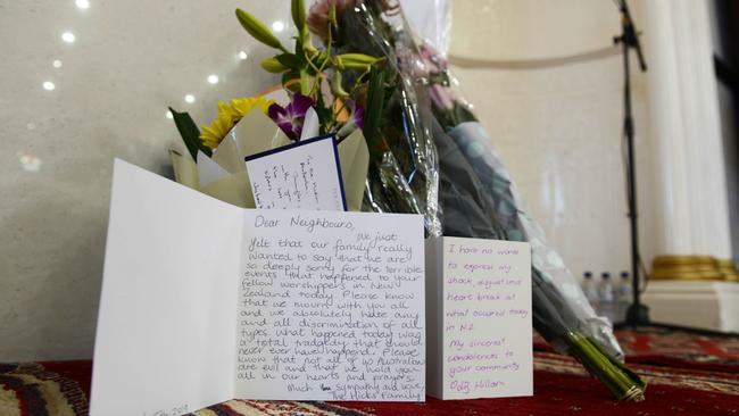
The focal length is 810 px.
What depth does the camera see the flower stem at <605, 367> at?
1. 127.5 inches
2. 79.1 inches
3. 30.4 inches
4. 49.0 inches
3.
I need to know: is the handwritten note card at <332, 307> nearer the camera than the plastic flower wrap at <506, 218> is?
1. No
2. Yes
2.
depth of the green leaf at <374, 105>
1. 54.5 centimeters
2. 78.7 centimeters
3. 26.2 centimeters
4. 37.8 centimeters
2.
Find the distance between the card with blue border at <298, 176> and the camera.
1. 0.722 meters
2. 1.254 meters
1.
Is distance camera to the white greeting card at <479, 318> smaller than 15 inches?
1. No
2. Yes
1.
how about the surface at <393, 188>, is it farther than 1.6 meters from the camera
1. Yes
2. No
2.
